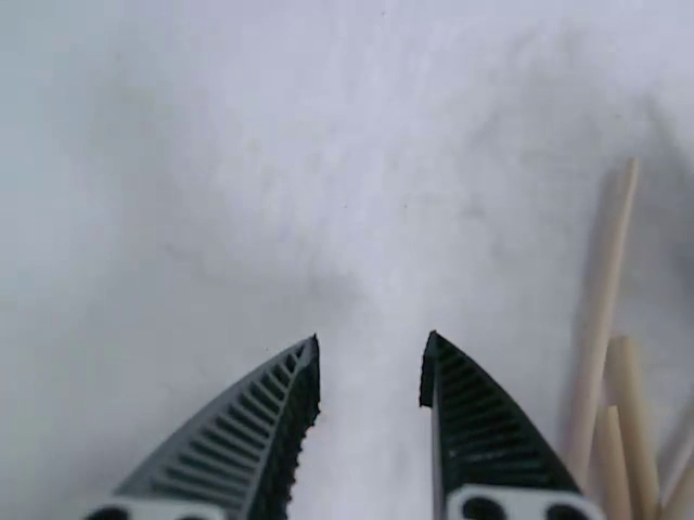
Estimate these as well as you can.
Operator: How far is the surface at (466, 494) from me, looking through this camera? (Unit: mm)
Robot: 76 mm
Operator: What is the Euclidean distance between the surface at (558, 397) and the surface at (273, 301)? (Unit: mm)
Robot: 93 mm
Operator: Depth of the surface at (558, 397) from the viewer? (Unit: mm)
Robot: 152 mm
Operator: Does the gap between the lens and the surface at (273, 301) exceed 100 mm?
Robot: Yes
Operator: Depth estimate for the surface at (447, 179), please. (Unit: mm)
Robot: 159 mm
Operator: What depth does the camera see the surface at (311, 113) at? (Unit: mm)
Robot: 163 mm
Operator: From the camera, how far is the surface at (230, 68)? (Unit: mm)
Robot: 166 mm
